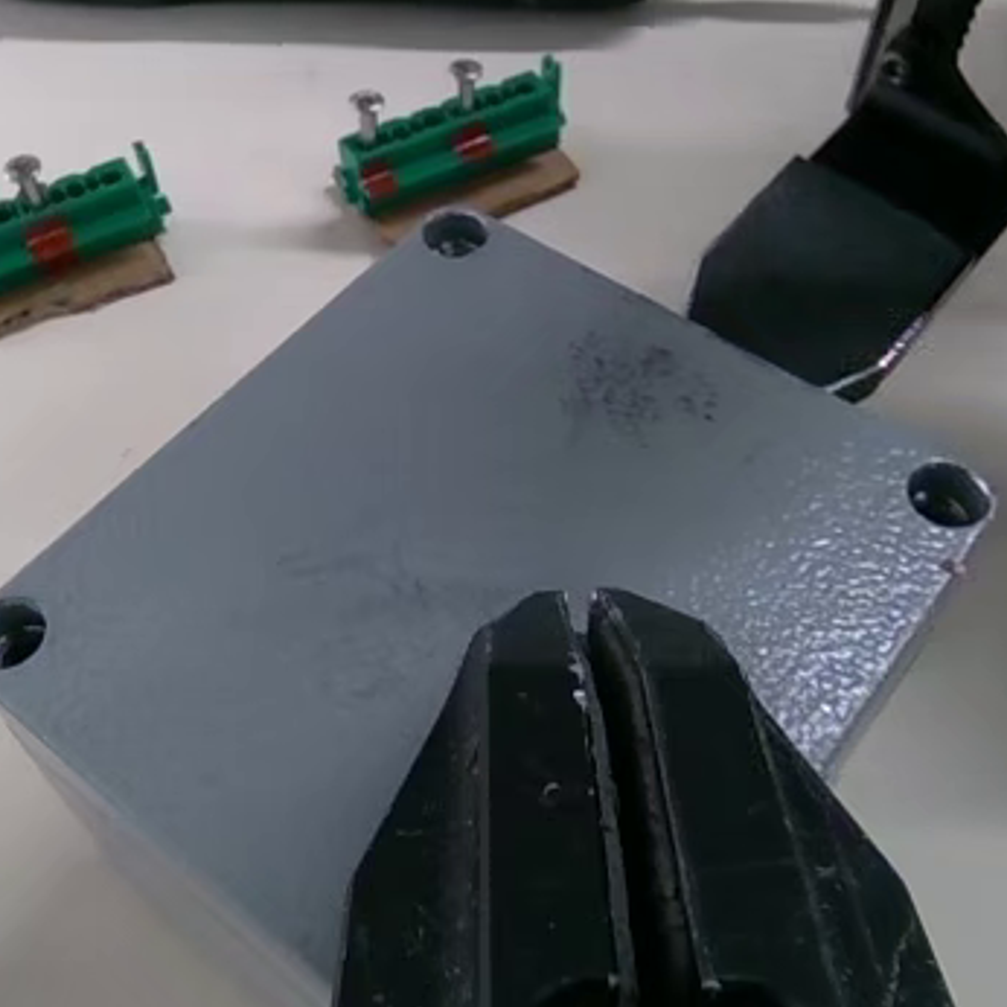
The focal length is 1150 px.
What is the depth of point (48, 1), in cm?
28.0
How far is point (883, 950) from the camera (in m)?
0.062
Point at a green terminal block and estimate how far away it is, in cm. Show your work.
Pixel: (484, 132)
Edges: (337, 165), (559, 93)
Span in pixels = √((559 − 337)² + (165 − 93)²) = 233 px
Actual span ≈ 4.8 cm
Depth = focal length × actual span / span in pixels = 1150 × 4.8 / 233 = 23.7 cm
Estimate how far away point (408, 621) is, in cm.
11.0
